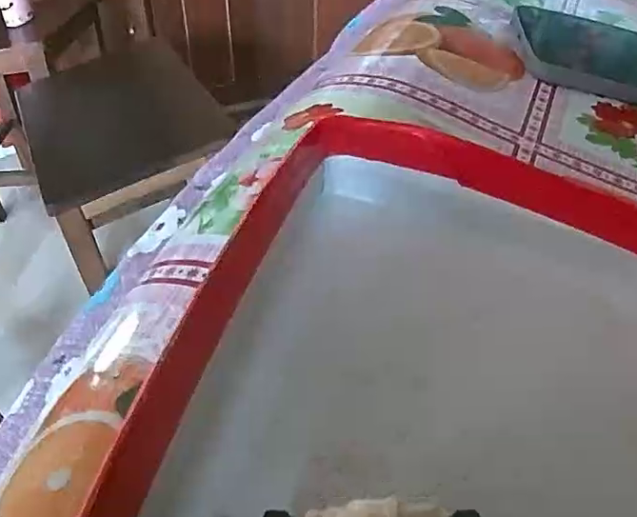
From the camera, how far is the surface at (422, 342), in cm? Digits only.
15

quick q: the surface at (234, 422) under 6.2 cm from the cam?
No.

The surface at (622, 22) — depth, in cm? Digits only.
34

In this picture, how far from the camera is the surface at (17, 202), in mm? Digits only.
1366

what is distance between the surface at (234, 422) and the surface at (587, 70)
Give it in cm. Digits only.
24

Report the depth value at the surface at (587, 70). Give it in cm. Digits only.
26

